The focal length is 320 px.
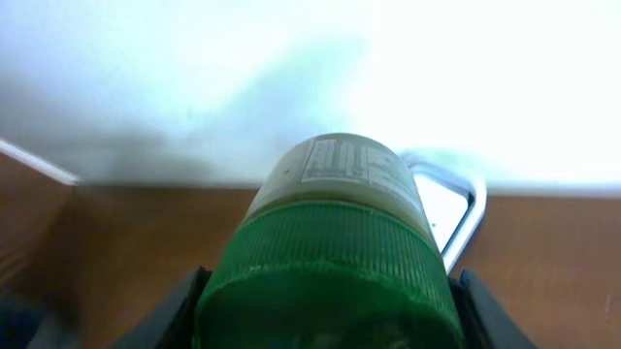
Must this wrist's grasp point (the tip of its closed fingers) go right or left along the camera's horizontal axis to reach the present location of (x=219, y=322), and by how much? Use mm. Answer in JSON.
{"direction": "left", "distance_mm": 19}

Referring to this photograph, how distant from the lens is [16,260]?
2.021ft

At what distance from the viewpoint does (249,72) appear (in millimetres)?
327

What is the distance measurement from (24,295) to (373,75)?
716 mm

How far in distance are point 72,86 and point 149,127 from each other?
0.11 m

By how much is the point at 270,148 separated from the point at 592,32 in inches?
13.87

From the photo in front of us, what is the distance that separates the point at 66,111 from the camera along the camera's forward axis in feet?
1.62

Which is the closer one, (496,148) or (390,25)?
(390,25)

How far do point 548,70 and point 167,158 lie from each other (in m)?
0.54

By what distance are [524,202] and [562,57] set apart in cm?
16.6

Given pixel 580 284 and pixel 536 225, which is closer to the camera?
pixel 580 284

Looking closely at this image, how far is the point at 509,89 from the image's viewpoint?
27.0 centimetres

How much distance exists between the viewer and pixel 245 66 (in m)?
0.32

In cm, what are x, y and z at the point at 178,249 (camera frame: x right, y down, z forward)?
(-20.7, 12.2, 50.1)

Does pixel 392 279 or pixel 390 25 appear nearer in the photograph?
pixel 392 279

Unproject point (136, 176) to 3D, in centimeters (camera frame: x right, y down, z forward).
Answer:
(-34.8, 0.7, 63.7)

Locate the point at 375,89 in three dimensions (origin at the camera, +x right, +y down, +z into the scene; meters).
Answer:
(0.066, -0.082, 0.308)

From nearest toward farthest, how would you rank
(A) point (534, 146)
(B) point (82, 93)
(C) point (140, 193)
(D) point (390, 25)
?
1. (D) point (390, 25)
2. (A) point (534, 146)
3. (B) point (82, 93)
4. (C) point (140, 193)

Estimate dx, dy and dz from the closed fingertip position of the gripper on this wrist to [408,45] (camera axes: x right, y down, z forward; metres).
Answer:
(0.083, -0.140, 0.161)

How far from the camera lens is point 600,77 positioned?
241 millimetres

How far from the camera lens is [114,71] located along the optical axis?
37.8 centimetres

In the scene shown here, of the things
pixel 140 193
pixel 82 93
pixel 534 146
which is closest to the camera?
pixel 534 146

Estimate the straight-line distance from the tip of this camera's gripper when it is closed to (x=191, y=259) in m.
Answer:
0.44

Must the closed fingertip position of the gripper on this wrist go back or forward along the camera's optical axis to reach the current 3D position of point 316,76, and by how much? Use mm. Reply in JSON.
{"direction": "forward", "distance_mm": 215}

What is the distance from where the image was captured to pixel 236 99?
373 mm

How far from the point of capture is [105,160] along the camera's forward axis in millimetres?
632
